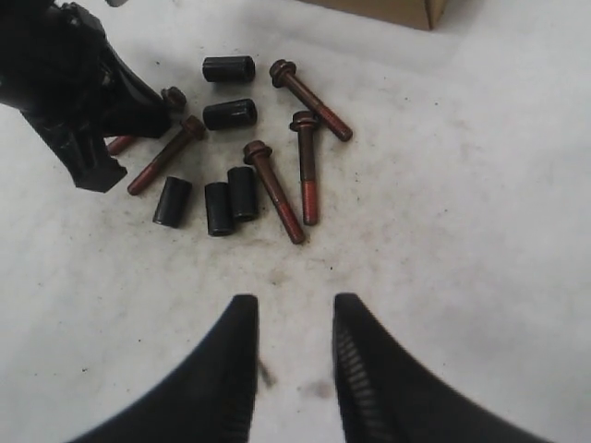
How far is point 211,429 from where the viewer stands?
62 mm

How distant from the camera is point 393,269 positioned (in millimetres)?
264

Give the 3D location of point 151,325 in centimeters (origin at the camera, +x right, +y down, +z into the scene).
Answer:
(-9.7, 8.3, 30.8)

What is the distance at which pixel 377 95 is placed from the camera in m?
0.294

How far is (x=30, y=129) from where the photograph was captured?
15.50 inches

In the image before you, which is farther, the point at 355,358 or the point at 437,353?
the point at 437,353

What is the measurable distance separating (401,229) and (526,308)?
76 mm

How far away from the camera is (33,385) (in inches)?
12.94

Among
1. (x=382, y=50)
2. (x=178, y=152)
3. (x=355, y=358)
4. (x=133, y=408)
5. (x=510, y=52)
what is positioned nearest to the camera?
(x=133, y=408)

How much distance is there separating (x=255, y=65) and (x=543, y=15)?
7.34 inches

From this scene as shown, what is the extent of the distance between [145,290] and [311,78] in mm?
186

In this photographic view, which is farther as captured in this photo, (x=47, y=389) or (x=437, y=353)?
(x=47, y=389)

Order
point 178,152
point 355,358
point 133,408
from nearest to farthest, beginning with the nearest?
point 133,408
point 355,358
point 178,152

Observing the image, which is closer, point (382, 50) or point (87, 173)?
point (87, 173)

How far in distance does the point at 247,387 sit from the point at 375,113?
224 millimetres

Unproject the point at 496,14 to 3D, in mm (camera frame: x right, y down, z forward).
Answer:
(123, -115, 281)

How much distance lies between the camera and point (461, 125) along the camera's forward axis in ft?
0.890

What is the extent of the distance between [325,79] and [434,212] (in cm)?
11.7

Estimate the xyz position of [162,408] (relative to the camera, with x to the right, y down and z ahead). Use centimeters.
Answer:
(-2.0, 3.1, 6.8)

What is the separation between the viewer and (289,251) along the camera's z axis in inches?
11.33

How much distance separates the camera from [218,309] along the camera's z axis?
0.295 meters

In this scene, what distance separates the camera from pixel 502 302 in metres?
0.241

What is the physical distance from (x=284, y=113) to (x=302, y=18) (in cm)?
7.3
